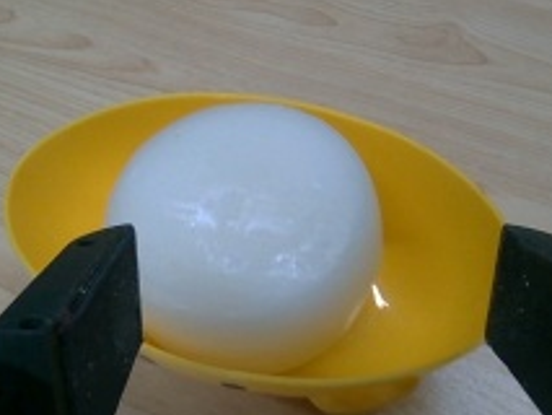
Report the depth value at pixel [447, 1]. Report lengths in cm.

Its depth is about 26.1 centimeters.

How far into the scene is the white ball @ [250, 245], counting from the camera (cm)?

I'd estimate 12.2 centimeters.

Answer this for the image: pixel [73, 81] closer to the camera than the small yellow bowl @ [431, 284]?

No.

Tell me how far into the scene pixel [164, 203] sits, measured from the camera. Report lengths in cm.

It's about 12.9 centimeters away.

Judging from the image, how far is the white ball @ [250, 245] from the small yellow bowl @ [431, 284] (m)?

Close to 0.051 meters.

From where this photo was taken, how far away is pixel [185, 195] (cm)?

12.9 centimeters, roughly.

